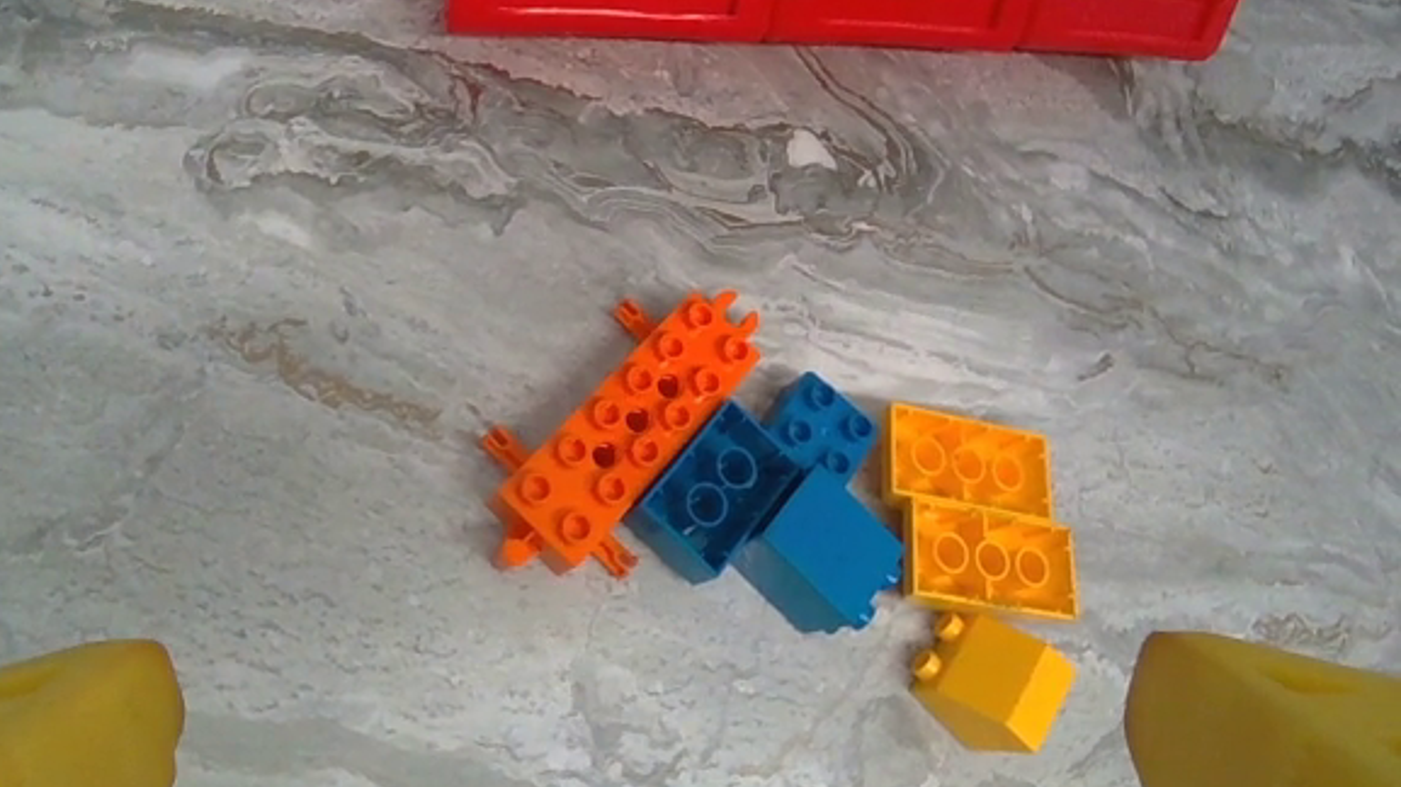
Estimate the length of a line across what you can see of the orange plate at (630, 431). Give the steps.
Actual span ≈ 10.0 cm
Opposite edges: (518, 566), (682, 299)
Span in pixels = √((682 − 518)² + (566 − 299)²) = 313 px
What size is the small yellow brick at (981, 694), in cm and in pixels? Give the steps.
Actual span ≈ 4.1 cm
Opposite edges: (959, 740), (1015, 627)
Span in pixels = √((1015 − 959)² + (740 − 627)²) = 126 px
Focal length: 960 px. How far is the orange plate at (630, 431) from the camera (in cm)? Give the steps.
Depth = focal length × actual span / span in pixels = 960 × 10.0 / 313 = 30.7 cm
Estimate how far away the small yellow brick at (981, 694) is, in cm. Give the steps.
Depth = focal length × actual span / span in pixels = 960 × 4.1 / 126 = 31.2 cm
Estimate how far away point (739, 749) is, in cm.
28.6
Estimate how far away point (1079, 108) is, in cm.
44.4
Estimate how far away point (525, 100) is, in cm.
34.5
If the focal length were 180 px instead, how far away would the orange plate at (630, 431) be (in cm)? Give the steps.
Depth = focal length × actual span / span in pixels = 180 × 10.0 / 313 = 5.8 cm
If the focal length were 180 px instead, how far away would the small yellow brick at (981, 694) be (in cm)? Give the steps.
Depth = focal length × actual span / span in pixels = 180 × 4.1 / 126 = 5.9 cm
